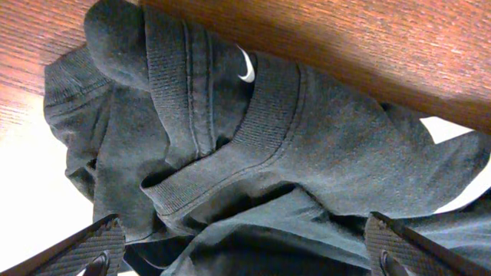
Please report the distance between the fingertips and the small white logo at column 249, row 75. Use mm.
Something like 63 millimeters.

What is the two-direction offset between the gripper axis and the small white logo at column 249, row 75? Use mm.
You'd move 2 millimeters to the right and 49 millimeters up.

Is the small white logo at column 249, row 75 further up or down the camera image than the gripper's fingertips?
The small white logo at column 249, row 75 is further up in the camera image.

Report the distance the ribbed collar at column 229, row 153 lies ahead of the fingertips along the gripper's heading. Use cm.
Roughly 3.3 centimeters.

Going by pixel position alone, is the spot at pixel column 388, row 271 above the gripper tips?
No.

